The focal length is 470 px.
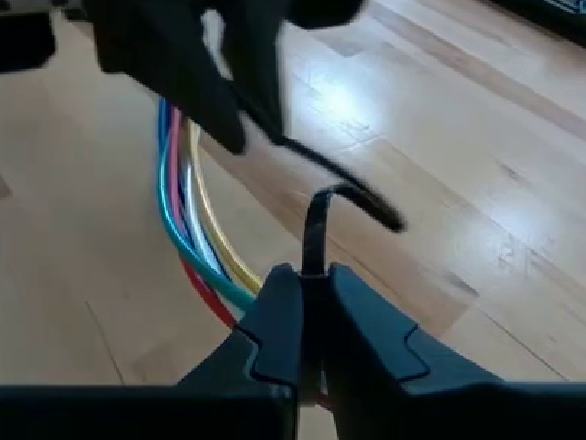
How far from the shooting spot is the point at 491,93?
0.32m

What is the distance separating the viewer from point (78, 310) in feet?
0.60

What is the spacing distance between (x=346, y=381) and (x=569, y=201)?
235 millimetres

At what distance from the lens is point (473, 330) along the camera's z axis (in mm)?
193

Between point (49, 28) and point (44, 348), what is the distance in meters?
0.12

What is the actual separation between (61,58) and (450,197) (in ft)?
0.81

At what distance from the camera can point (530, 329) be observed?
0.20 metres

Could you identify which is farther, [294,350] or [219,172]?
[219,172]

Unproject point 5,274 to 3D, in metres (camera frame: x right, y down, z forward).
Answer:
(-0.119, 0.022, 0.189)

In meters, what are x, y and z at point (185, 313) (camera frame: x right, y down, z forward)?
(-0.043, 0.037, 0.187)

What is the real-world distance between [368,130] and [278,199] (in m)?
0.08

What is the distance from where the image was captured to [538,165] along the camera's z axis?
0.28 meters

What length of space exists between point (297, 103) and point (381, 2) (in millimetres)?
170

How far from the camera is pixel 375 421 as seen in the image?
0.06m

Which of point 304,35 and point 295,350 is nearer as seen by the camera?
point 295,350

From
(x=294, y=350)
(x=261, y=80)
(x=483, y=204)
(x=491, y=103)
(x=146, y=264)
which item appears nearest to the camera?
(x=294, y=350)

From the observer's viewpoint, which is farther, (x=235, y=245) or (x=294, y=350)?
(x=235, y=245)

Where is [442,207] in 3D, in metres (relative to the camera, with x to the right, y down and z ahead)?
(0.076, -0.006, 0.240)

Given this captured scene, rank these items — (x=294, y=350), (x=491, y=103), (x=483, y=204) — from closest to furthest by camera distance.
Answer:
(x=294, y=350), (x=483, y=204), (x=491, y=103)

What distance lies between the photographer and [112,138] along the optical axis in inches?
9.70

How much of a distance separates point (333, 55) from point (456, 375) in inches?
11.73

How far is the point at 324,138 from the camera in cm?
26.8

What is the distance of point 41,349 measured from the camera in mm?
172
